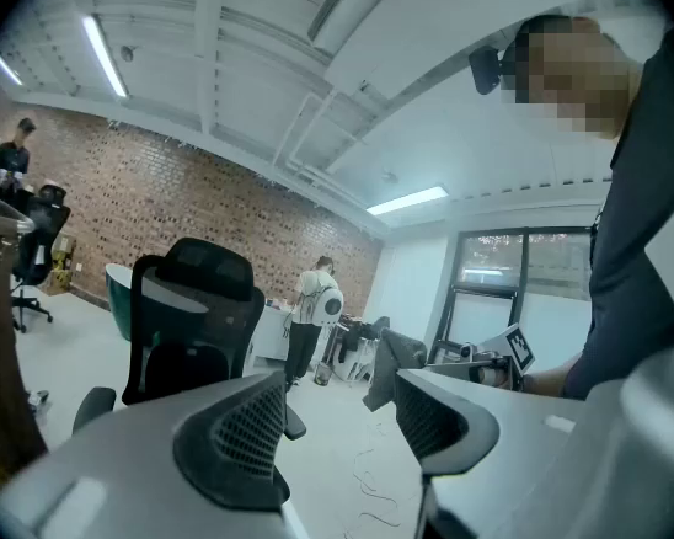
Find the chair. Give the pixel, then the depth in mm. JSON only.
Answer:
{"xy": [187, 324], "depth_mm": 558}

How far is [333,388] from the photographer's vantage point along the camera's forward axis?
217.9 cm

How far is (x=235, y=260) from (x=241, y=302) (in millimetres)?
176

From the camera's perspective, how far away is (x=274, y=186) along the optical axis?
2.614 meters

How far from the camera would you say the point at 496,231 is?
2.099 m

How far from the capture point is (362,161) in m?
2.288

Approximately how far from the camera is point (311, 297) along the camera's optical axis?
188.6 centimetres

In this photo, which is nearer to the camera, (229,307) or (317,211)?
(229,307)

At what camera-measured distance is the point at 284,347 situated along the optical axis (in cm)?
223.8

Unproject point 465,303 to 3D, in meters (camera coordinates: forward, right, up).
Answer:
(2.256, 1.801, -0.451)

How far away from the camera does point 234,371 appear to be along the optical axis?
64.9 cm

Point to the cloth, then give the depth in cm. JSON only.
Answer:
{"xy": [383, 367], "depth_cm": 19.6}

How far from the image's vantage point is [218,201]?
7.323 ft

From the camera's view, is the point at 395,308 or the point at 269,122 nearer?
the point at 269,122

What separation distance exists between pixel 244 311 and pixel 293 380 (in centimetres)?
170.8

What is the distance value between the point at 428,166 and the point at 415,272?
1519mm

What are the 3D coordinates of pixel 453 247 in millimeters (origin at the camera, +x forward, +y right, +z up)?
(2496, 1725, 345)

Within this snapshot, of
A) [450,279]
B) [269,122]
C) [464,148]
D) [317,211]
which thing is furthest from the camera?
[317,211]

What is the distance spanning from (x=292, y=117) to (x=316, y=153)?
62.7cm
